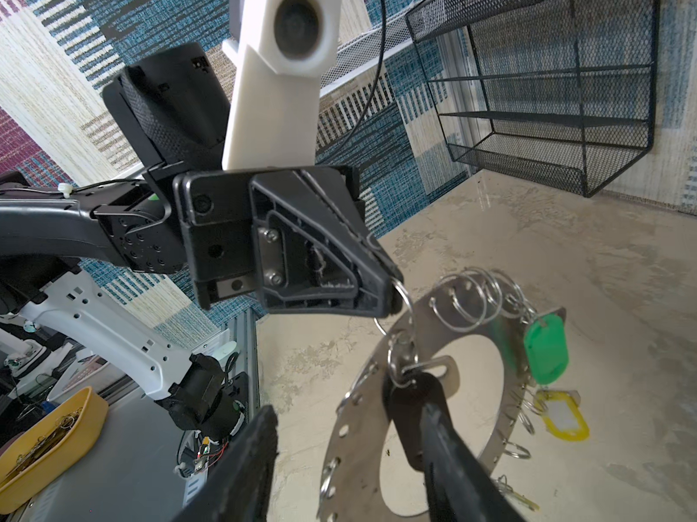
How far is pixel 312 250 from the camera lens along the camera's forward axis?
0.133 m

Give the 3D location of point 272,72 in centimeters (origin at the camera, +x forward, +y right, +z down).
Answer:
(12.9, -3.3, -7.8)

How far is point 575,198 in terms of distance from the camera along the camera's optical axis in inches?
21.55

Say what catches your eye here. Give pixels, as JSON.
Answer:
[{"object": "black-tagged key", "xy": [411, 397]}]

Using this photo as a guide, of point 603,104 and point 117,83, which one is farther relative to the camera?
point 603,104

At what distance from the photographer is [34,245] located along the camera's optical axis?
0.268 m

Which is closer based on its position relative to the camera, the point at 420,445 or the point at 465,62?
the point at 420,445

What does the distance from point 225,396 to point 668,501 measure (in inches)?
21.37

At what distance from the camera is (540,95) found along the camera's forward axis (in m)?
0.553

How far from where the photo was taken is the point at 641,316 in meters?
0.354

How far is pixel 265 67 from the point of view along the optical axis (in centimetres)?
12.6

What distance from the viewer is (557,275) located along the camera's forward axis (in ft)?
1.464

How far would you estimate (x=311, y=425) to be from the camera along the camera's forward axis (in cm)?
45.8

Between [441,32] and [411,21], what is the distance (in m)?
0.071

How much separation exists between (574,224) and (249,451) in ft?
1.979

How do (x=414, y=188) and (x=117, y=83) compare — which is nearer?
(x=117, y=83)

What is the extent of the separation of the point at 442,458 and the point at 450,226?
630mm

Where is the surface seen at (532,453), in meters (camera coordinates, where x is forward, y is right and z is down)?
(0.311, 0.194, 0.190)
